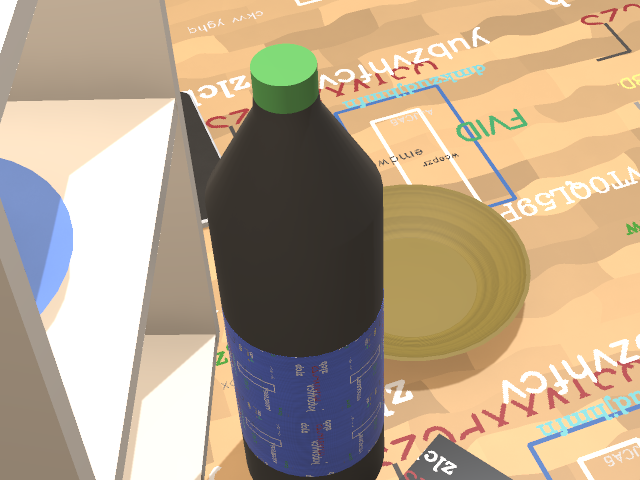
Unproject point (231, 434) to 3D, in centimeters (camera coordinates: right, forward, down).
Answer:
(-5.7, 76.4, 12.6)

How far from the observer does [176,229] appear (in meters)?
0.728

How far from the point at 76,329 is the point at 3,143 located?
0.462 feet

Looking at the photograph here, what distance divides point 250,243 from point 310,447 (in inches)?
6.52

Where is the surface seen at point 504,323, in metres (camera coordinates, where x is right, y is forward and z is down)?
(0.122, 0.786, 0.055)

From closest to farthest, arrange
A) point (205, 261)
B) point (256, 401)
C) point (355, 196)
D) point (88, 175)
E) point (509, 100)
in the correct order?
point (355, 196)
point (88, 175)
point (256, 401)
point (205, 261)
point (509, 100)

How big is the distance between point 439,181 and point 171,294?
0.249m

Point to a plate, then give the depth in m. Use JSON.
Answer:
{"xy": [447, 272], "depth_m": 0.845}

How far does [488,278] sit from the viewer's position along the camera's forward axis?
0.834 m

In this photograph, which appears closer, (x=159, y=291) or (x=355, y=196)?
(x=355, y=196)

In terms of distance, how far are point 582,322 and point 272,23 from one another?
41.6 centimetres

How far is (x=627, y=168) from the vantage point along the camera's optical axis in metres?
0.915

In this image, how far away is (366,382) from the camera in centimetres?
65.1

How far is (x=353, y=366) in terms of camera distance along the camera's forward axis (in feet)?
2.067

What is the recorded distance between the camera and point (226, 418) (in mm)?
772

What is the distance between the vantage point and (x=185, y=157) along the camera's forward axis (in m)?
0.683

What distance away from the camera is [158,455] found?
2.426ft

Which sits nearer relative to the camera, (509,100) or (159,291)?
(159,291)
